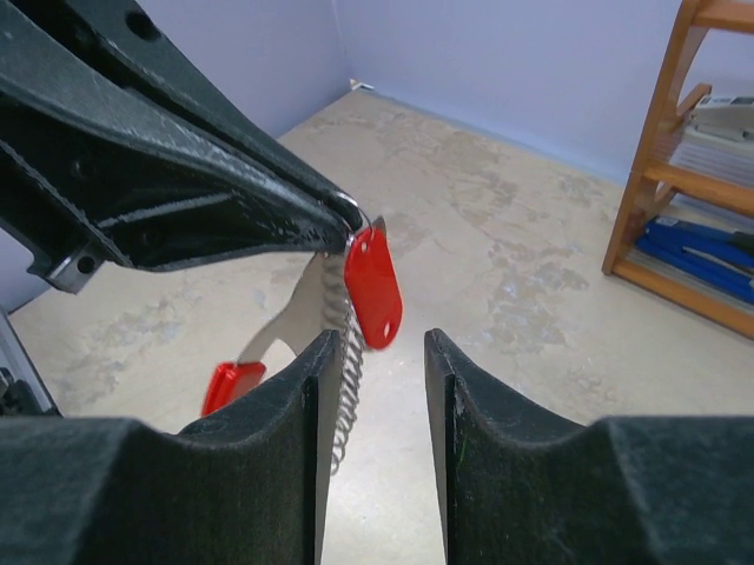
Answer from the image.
1. How far away from the fingertips is the red tag @ <370, 273> (centimetres)? Return JSON.
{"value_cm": 2}
